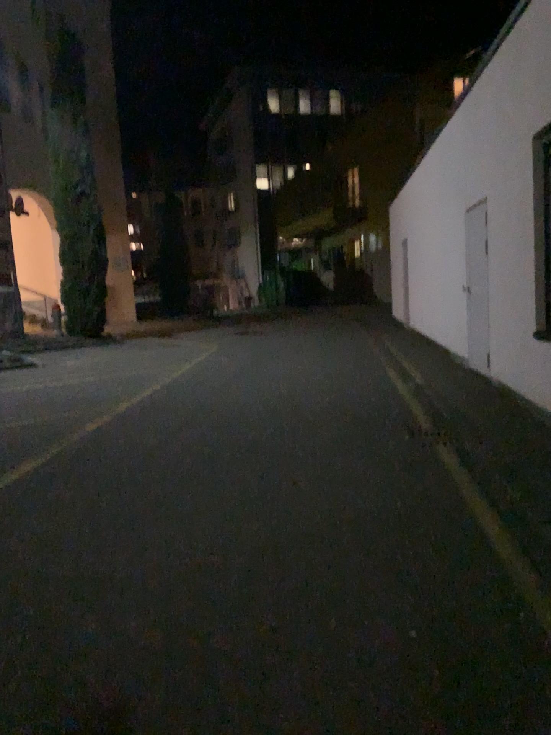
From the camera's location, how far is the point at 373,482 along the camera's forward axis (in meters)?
4.13

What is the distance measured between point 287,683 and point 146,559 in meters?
1.18

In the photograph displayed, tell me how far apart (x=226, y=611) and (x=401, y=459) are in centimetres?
234

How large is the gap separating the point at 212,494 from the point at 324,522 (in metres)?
0.87

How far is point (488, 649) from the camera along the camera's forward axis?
2.30 meters

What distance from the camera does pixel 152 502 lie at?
12.7 feet

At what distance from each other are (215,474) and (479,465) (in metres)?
1.92

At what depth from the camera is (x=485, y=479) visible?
13.4ft

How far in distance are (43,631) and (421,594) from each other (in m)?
1.62

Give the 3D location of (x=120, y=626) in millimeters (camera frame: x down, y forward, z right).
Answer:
(1104, 2508, -637)

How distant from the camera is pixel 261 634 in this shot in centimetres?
242

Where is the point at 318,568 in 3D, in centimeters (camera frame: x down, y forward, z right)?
(102, 295, 22)

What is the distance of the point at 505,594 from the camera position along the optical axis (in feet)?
8.78

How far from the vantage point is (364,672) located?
2.19 meters

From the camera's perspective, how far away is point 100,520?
142 inches

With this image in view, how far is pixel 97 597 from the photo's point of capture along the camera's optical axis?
2746mm

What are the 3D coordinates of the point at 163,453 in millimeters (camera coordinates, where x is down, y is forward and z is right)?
(778, 4996, -914)
